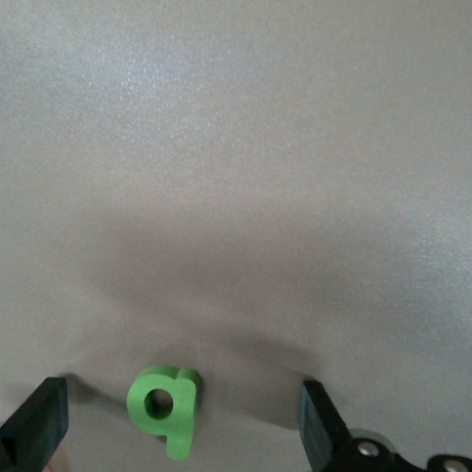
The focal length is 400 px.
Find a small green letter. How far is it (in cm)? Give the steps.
Pixel: (172, 422)
Edges: (127, 406), (194, 415)
Apparent size = √((194 − 127)² + (415 − 406)²) = 68 px
Real size ≈ 2.5 cm
Distance from the camera = focal length × real size / apparent size = 400 × 2.5 / 68 = 14.7 cm
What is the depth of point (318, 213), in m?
0.134
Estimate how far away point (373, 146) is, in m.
0.129
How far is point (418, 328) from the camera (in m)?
0.137
